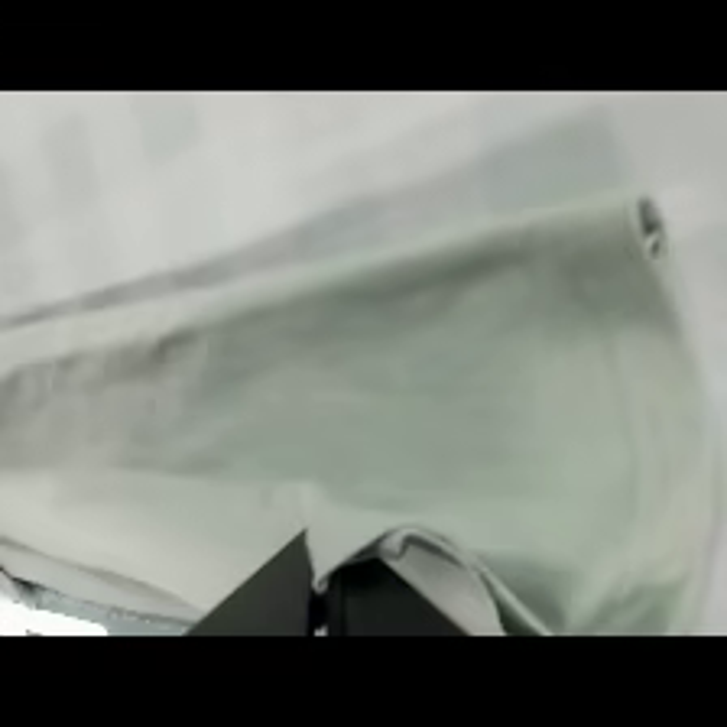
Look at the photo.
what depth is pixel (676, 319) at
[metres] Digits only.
0.203
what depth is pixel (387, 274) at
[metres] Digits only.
0.255
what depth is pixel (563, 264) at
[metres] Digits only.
0.219
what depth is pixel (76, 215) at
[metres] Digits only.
0.381
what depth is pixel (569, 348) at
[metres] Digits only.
0.227
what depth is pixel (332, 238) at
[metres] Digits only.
0.274
